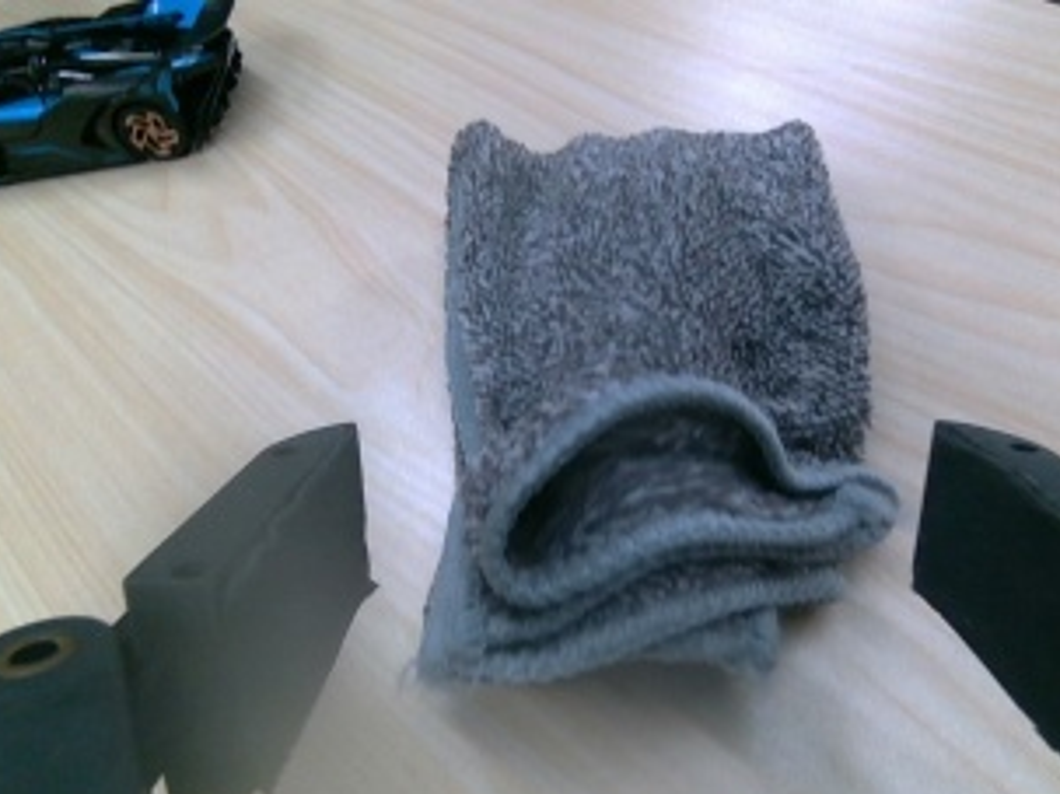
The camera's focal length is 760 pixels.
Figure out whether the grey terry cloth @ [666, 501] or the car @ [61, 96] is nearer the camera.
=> grey terry cloth
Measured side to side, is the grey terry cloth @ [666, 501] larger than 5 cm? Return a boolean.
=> true
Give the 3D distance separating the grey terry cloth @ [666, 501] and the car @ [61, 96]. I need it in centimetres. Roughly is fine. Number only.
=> 26
